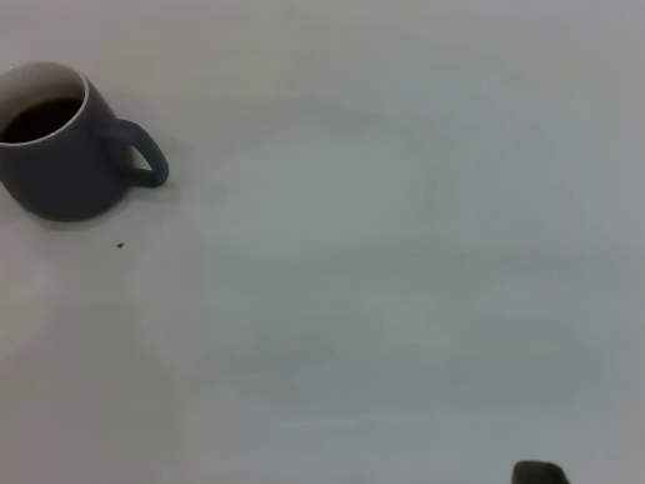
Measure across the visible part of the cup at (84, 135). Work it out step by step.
Real span ≈ 10.1 cm
Opposite edges: (84, 75), (84, 219)
Apparent span = 219 − 75 = 144 px
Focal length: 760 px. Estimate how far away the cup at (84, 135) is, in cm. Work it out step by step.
Depth = focal length × real span / apparent span = 760 × 10.1 / 144 = 53.3 cm
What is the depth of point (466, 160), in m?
0.58
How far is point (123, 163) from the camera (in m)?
0.55
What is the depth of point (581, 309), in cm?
51.7
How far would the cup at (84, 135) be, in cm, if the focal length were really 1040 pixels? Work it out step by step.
Depth = focal length × real span / apparent span = 1040 × 10.1 / 144 = 72.9 cm
